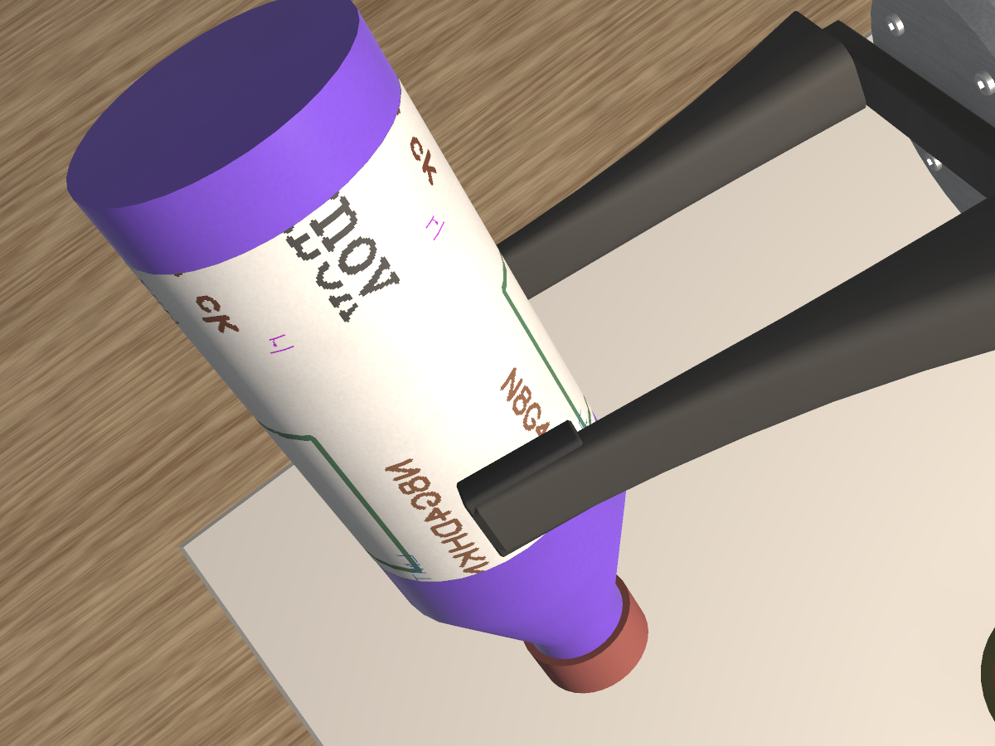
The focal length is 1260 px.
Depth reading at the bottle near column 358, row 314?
22.1 centimeters.

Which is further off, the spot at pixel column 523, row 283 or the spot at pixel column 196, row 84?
The spot at pixel column 523, row 283.

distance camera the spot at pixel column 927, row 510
53.3 centimeters.

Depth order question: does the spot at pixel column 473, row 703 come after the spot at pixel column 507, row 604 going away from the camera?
Yes.

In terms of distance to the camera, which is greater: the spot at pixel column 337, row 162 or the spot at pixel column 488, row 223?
The spot at pixel column 488, row 223.

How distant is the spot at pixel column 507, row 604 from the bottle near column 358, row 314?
8.3 centimeters.

